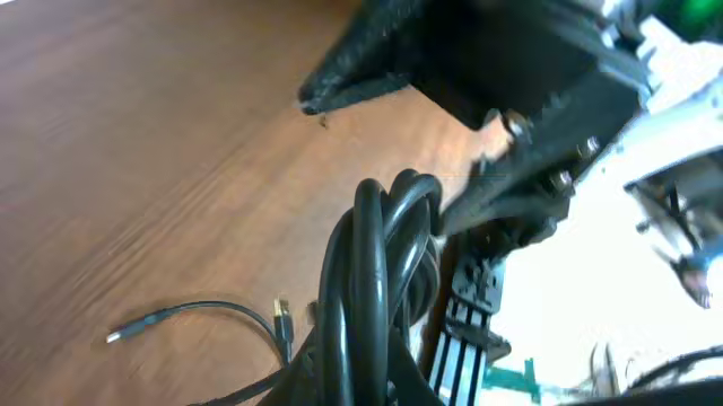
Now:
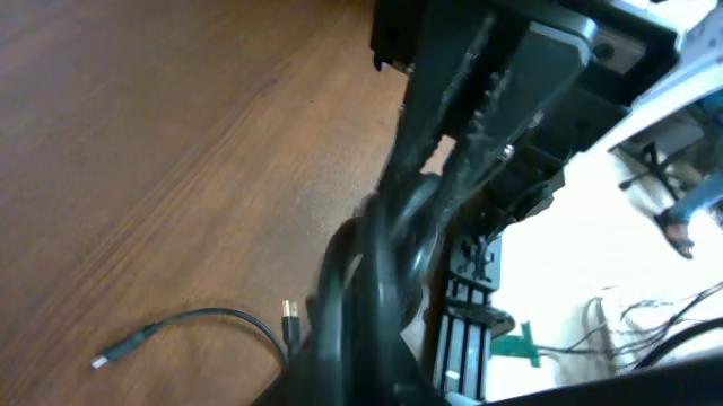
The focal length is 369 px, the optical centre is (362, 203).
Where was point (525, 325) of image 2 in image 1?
[528, 362]
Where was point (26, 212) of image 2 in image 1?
[63, 195]
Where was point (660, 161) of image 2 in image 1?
[680, 206]
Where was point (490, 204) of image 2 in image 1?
[497, 228]
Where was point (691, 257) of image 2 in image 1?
[709, 307]
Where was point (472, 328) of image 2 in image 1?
[468, 349]
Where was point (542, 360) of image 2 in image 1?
[543, 397]
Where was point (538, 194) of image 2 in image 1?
[541, 222]
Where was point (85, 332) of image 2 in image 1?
[103, 310]
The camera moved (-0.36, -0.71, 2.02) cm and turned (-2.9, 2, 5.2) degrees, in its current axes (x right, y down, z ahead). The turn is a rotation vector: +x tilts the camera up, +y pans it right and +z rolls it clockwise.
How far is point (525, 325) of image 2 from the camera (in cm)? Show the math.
In image 1: (528, 362)
Lens distortion: small
Without the rotation = (528, 362) rotated by (2.9, -2, -5.2) degrees = (522, 324)
Shift in x = 522 − 525 = -3 px, too small to triangulate
Depth ≈ 148.0 cm
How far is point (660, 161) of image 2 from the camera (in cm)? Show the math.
In image 1: (680, 206)
Lens distortion: small
Without the rotation = (680, 206) rotated by (2.9, -2, -5.2) degrees = (657, 160)
Shift in x = 657 − 660 = -3 px, too small to triangulate
Depth ≈ 251.3 cm
